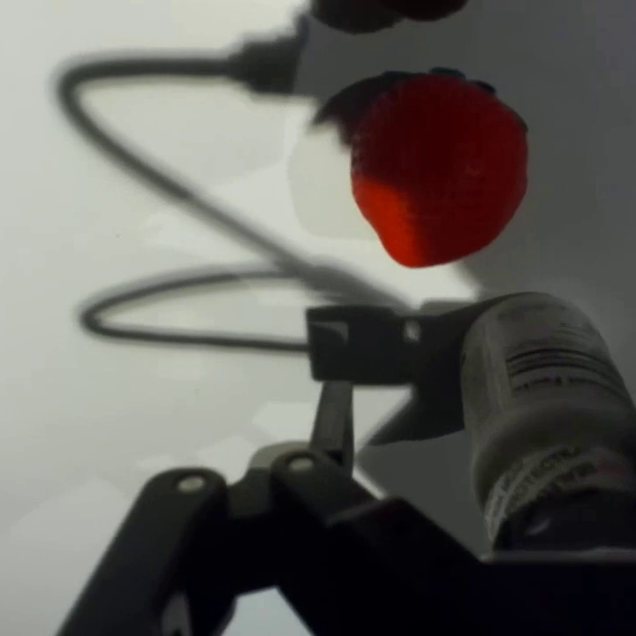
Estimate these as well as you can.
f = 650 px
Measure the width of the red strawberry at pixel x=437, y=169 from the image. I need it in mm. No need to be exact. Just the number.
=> 43
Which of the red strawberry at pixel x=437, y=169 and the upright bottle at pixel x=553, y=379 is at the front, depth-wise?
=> red strawberry
